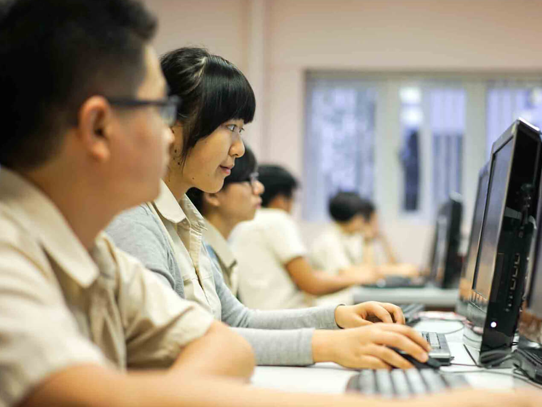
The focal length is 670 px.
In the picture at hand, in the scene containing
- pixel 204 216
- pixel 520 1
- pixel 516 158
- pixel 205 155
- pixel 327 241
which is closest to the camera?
pixel 516 158

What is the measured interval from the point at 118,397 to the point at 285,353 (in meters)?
0.63

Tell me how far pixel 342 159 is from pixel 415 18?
128 cm

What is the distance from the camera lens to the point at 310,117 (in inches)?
220

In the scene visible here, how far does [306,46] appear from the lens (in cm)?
555

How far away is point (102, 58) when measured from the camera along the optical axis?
2.66 feet

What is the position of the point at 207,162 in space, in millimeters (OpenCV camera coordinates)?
(-143, -92, 1509)

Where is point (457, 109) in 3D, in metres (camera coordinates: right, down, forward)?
(1.51, -0.76, 5.42)

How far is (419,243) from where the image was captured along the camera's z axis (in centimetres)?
556

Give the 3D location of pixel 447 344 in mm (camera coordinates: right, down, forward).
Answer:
(380, 304, 1430)

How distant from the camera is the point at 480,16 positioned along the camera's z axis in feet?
17.7

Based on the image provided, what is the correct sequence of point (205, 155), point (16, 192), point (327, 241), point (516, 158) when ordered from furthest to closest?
point (327, 241) → point (205, 155) → point (516, 158) → point (16, 192)

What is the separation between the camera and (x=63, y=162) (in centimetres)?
81

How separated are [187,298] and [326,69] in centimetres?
442

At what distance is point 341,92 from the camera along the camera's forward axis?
557 cm

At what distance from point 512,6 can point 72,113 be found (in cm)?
529

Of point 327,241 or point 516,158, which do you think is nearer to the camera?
point 516,158

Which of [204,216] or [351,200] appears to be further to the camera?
[351,200]

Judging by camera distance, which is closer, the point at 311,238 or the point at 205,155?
the point at 205,155

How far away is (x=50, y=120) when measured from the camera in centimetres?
80

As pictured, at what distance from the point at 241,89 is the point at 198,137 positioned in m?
0.15

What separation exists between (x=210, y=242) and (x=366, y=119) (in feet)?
12.4

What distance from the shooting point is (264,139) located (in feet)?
18.3
